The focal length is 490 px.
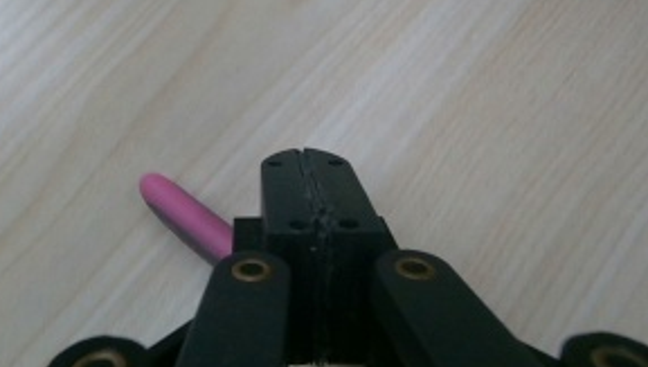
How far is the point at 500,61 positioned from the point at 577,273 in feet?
0.183

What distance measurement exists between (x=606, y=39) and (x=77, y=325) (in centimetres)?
15.3

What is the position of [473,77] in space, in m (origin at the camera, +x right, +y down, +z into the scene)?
(0.039, -0.028, 0.133)

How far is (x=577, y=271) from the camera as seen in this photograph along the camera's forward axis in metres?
0.117

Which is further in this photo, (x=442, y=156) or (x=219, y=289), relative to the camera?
(x=442, y=156)

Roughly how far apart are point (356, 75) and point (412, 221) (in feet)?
0.139

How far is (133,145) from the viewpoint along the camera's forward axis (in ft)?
0.424

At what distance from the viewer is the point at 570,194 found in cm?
12.3

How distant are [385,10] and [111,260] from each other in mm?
102

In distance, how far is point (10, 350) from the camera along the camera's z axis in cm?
11.3

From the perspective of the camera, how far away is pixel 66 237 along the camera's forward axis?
0.398 ft

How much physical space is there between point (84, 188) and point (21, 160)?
2.2 cm

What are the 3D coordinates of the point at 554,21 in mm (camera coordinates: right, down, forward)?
(62, -44, 138)

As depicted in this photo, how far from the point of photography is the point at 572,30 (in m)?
0.136

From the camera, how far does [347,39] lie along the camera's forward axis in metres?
0.138

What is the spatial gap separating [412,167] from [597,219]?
0.042 meters

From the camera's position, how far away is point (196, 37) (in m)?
0.140

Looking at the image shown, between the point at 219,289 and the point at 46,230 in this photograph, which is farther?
the point at 46,230

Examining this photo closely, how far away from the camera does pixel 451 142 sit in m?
0.127

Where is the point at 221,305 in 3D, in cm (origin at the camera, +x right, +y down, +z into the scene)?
(-1.3, 1.6, 6.3)
